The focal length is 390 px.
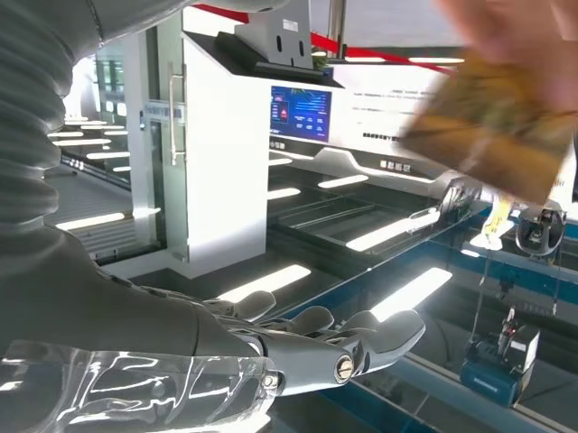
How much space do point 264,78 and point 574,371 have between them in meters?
2.96

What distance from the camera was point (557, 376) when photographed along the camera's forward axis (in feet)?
8.38

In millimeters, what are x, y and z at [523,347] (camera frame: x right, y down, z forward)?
(1094, 613, 1718)

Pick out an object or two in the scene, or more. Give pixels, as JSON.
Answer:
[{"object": "card", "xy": [498, 125]}]

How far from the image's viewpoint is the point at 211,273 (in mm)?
4099

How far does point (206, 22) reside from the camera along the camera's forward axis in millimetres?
3208

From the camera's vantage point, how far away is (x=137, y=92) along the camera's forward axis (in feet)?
12.58

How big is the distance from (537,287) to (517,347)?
90.96 inches

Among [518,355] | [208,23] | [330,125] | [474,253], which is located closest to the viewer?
[518,355]

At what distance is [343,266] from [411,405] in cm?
201.8

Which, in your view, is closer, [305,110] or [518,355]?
[518,355]

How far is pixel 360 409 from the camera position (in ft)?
6.82

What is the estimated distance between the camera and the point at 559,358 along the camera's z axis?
8.944 feet

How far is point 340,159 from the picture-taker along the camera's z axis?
8.51 m

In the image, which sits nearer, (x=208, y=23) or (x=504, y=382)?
(x=504, y=382)

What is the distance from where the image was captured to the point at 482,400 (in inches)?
77.02

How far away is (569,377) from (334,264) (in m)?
2.31

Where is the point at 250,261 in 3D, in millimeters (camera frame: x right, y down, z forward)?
(-418, 501, 4407)
